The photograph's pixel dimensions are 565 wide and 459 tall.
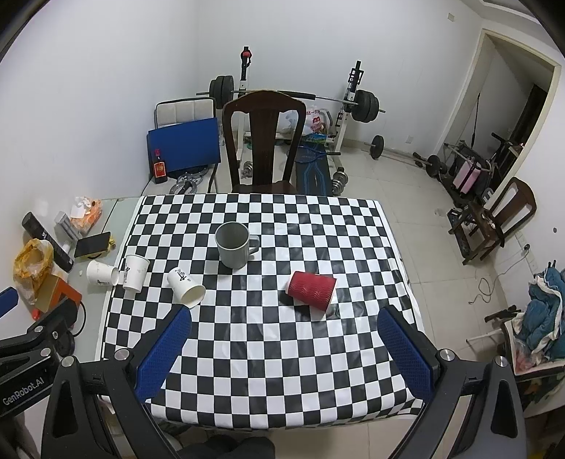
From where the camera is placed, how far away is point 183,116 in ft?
3.483

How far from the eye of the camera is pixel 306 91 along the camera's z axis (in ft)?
5.818

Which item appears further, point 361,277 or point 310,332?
point 361,277

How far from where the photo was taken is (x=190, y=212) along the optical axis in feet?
2.025

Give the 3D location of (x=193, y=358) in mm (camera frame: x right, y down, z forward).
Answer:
(-183, 261, 378)

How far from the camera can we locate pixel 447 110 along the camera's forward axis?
174.4cm

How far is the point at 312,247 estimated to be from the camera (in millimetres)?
581

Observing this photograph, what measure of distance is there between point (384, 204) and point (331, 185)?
20.36 inches

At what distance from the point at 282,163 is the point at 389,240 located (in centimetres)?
139.4

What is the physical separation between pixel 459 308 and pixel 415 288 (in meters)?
0.438

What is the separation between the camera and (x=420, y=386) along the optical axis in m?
0.060

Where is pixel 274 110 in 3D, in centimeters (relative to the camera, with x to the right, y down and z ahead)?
(-3.6, -54.0, 91.6)

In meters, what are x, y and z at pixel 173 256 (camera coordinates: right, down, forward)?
(-0.278, 0.066, 0.522)

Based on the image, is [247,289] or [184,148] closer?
[247,289]

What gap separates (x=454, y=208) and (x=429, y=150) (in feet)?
2.710

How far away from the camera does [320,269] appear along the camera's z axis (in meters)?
0.542

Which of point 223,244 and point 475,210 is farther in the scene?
point 475,210

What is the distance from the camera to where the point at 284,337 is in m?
0.430

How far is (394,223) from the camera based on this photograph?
160.4cm

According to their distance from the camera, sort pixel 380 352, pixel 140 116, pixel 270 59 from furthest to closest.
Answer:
1. pixel 270 59
2. pixel 140 116
3. pixel 380 352

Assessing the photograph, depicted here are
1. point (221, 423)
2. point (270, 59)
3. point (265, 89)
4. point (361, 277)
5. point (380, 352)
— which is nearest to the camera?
point (221, 423)

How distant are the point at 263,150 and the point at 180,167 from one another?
482mm

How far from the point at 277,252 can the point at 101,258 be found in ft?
1.684
